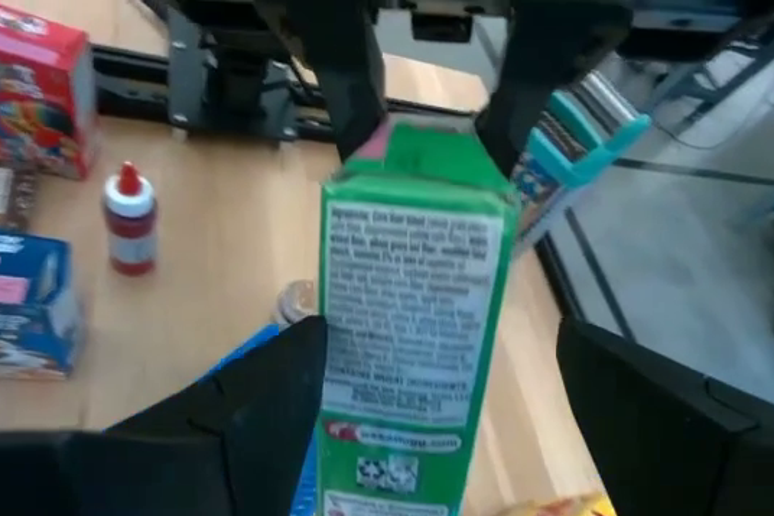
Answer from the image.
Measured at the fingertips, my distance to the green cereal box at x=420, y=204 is 3.3 centimeters.
